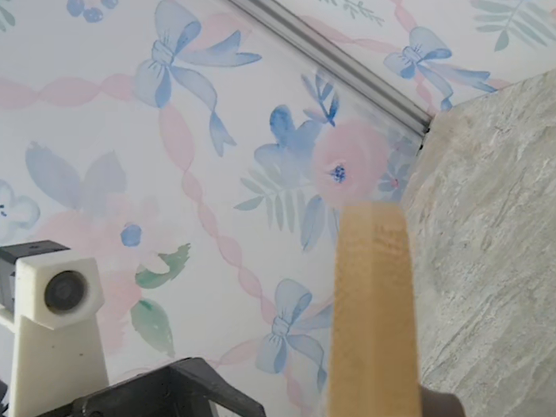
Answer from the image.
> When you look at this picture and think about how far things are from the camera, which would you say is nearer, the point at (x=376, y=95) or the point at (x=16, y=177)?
point at (x=16, y=177)
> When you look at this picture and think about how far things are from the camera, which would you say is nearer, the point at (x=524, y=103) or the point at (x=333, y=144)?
point at (x=524, y=103)
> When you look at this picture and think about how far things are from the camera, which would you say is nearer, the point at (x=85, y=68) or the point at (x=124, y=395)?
point at (x=124, y=395)
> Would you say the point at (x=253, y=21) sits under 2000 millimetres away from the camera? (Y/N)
Y
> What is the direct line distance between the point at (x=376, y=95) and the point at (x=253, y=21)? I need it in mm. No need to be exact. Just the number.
215
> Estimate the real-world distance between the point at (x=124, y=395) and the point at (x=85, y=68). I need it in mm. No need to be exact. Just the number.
587
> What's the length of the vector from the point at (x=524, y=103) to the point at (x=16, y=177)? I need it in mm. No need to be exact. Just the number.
642
